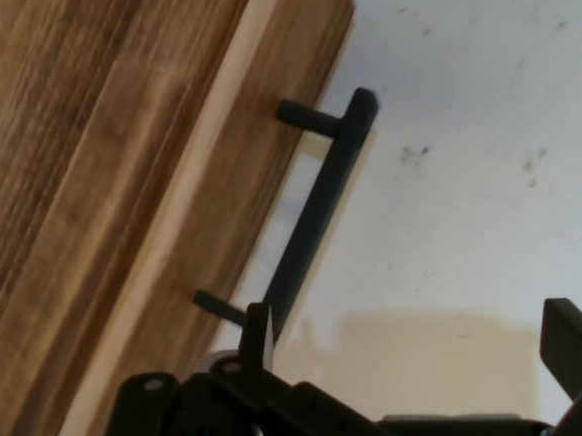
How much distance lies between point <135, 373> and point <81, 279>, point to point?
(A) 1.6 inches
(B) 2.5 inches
B
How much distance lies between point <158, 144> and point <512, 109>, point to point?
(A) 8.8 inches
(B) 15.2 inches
A
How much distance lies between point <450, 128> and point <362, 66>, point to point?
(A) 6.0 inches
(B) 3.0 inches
B
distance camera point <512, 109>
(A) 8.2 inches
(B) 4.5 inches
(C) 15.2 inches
C
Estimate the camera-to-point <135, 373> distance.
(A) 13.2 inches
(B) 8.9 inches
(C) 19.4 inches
A
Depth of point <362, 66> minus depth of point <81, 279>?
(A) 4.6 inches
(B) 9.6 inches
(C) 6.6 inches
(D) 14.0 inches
A
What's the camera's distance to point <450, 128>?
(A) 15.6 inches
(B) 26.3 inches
A
